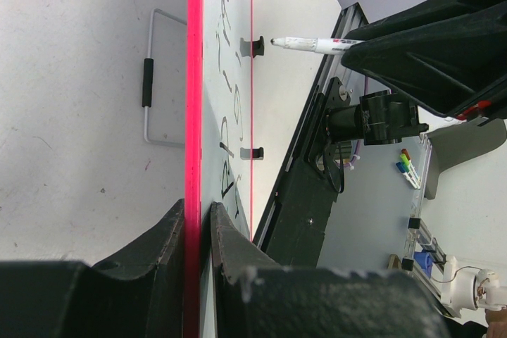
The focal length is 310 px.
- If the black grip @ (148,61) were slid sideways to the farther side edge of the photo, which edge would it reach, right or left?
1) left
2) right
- 2)
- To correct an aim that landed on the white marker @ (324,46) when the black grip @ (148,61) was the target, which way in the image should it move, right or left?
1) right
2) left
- 2)
